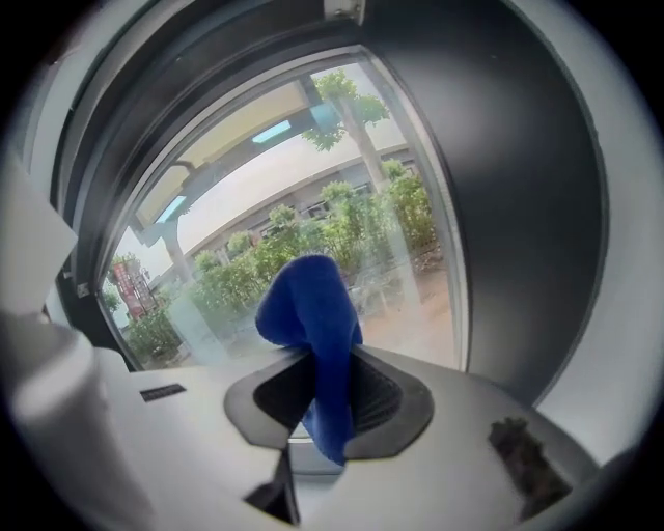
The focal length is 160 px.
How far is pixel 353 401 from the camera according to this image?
8.6 centimetres

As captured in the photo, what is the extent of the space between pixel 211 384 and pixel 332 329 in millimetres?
68

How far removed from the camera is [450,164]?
0.099 meters

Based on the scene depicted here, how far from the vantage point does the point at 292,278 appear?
101 millimetres

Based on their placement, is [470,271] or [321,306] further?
[470,271]

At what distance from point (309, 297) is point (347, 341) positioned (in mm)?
36

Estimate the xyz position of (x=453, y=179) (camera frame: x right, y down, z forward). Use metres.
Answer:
(0.103, -0.074, 0.105)

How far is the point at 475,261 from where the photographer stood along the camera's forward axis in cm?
11.8

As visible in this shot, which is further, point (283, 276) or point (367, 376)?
point (283, 276)

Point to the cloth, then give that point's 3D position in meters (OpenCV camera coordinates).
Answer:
[312,310], at (-0.013, 0.028, 0.094)

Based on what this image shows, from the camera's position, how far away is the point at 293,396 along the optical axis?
0.236 feet

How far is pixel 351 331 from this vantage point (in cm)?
9.4

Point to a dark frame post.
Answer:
(519, 207)

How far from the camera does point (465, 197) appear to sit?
10.3 cm

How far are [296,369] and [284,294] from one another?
49 millimetres

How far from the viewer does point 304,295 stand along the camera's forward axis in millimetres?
97

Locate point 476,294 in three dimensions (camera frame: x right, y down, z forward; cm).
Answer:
(14.8, 3.0, 12.7)

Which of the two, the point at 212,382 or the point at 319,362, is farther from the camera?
the point at 319,362

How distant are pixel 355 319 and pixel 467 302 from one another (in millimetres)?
146

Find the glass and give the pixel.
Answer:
(342, 238)
